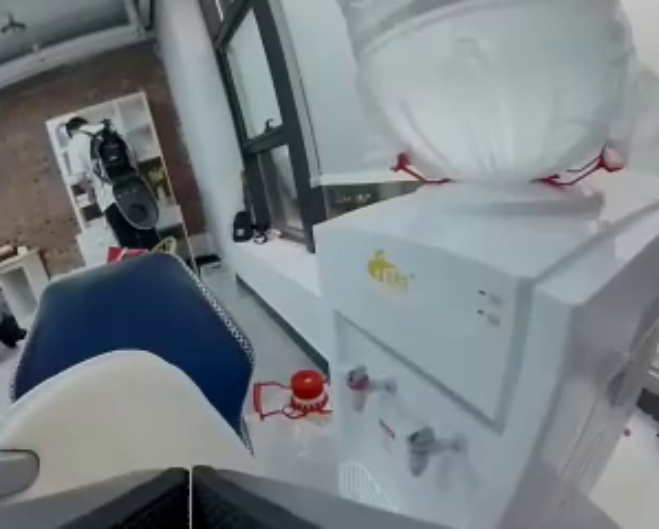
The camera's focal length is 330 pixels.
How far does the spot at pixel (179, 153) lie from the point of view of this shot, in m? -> It's 3.305 metres away.
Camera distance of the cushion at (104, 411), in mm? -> It's about 185 millimetres away.
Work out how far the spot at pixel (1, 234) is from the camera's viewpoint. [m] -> About 2.432 metres from the camera.
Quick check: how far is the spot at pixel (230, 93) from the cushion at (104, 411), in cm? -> Close to 273.7 centimetres.
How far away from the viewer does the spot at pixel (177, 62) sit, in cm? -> Estimated at 246.9 centimetres.
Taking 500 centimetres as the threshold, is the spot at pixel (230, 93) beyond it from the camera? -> no
